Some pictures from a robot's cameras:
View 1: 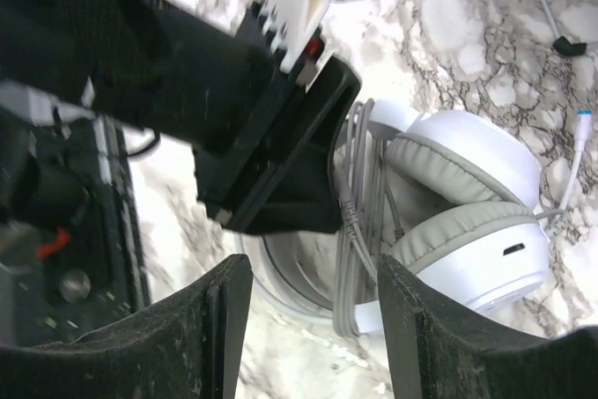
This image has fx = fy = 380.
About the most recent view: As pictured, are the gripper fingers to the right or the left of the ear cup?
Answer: left
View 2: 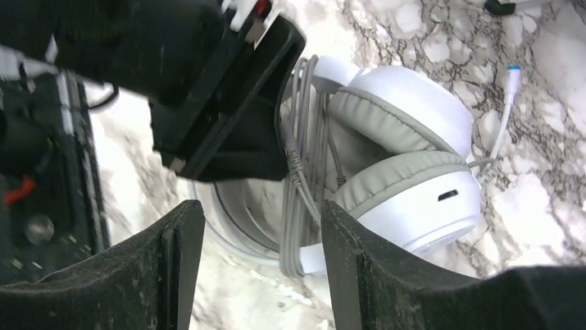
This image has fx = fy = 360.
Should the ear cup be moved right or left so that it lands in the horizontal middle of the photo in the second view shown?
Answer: left
